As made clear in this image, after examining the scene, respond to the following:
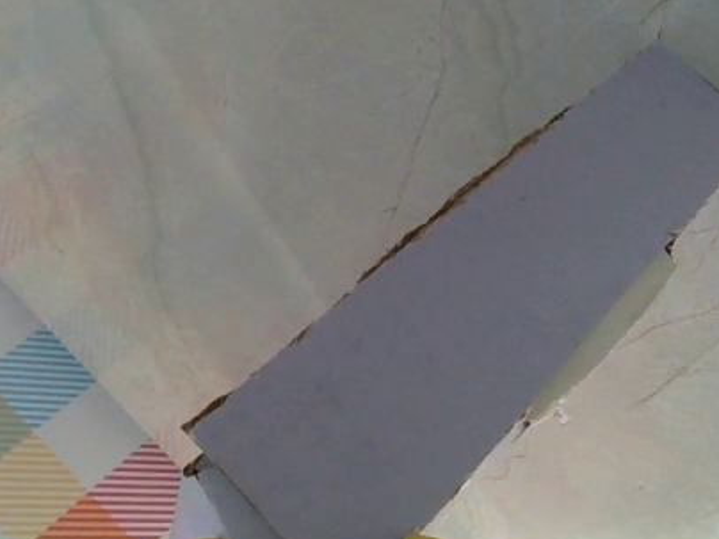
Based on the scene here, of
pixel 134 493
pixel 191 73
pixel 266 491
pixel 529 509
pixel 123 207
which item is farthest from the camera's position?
pixel 134 493

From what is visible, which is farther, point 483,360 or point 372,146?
point 372,146

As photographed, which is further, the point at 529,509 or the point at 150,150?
the point at 150,150

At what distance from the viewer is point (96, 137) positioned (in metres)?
0.360

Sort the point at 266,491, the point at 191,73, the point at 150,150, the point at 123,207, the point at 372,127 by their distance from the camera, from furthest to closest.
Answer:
the point at 123,207, the point at 150,150, the point at 191,73, the point at 372,127, the point at 266,491

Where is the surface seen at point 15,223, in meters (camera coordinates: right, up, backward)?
(-0.281, 0.038, -0.552)

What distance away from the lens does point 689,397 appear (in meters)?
0.207

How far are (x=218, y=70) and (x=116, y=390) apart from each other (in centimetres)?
48.5

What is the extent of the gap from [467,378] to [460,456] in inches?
0.46

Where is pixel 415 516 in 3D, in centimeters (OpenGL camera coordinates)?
(0.7, -3.3, -9.1)

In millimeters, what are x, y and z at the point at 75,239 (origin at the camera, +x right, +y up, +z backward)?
(-198, 21, -476)

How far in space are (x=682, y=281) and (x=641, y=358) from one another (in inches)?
1.29

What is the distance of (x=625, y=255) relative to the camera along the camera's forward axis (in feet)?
0.399

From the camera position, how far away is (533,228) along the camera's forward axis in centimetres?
11.9

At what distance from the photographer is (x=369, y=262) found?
0.884 feet

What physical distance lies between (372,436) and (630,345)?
5.42 inches

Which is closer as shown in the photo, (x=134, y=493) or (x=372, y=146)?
(x=372, y=146)

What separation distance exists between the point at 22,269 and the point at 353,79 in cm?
51.9

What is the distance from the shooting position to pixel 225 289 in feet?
1.199

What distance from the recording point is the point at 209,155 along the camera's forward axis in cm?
29.8

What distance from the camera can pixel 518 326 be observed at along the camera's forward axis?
0.109 m

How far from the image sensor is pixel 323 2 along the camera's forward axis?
208 millimetres
